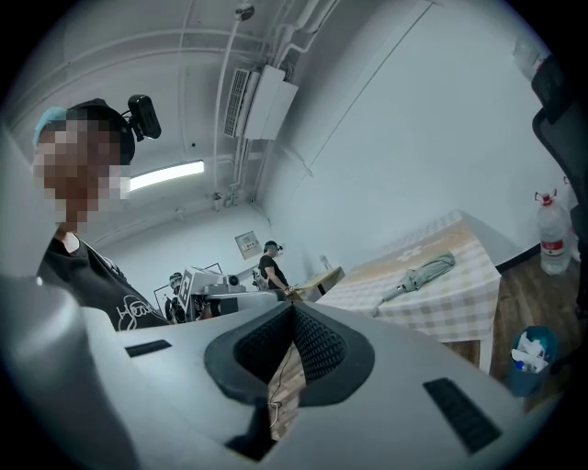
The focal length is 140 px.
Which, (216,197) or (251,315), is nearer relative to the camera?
(251,315)

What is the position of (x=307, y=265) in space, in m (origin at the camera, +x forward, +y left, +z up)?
(2.677, -0.264, -0.649)

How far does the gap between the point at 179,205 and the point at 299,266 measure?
113.94 inches

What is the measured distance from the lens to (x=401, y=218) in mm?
1154

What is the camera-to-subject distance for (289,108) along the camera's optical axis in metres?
1.753

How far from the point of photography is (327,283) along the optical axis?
2.112 metres

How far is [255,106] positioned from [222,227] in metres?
2.380

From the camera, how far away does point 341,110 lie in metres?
1.216

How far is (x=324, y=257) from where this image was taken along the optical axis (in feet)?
7.329

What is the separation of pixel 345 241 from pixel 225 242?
2358 millimetres

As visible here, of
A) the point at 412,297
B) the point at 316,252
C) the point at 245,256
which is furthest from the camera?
the point at 245,256

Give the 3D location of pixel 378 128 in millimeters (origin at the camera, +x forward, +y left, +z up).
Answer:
(1028, -811, 1012)

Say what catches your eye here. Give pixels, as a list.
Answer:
- umbrella [423,274]
- table [450,298]

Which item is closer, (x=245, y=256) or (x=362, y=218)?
(x=362, y=218)

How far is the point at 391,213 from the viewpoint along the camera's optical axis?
4.001 feet

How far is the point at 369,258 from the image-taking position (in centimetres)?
126.7

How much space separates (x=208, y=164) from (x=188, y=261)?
1.859m

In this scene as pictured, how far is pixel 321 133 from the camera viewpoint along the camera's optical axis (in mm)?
1532
